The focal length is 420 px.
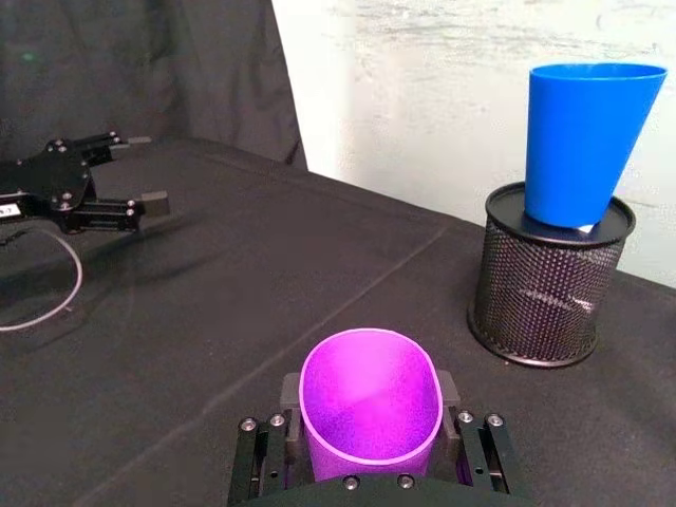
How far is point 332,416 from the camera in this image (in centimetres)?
17.3

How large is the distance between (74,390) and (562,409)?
0.32 metres

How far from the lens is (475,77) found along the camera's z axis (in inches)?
25.92

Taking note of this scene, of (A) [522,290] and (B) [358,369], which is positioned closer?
(B) [358,369]

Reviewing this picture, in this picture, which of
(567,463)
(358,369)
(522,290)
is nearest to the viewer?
(358,369)

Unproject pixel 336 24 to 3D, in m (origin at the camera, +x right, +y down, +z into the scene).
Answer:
(-0.002, -0.457, 0.823)

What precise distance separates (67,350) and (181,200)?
0.913ft

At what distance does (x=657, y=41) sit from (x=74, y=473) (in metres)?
0.69

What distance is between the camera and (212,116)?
0.84 meters

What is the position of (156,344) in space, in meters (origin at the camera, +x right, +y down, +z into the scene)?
(-0.139, 0.070, 0.319)

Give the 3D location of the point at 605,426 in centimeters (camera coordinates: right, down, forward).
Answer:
(15.4, 9.9, 23.6)

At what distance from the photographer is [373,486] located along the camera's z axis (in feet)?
0.33

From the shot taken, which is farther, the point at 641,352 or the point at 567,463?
the point at 641,352

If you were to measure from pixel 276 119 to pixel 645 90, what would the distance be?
76.3cm

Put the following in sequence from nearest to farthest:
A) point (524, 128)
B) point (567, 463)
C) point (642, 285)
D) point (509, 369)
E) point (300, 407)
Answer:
point (300, 407) → point (567, 463) → point (509, 369) → point (642, 285) → point (524, 128)

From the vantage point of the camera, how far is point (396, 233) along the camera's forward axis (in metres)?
0.44

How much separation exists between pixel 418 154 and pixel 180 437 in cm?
68.5

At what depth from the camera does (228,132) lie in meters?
0.86

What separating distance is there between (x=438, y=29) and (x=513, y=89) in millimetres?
162

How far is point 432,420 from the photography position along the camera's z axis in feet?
0.48

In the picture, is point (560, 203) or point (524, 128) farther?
point (524, 128)

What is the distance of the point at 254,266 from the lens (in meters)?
0.41

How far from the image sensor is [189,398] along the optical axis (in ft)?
0.90
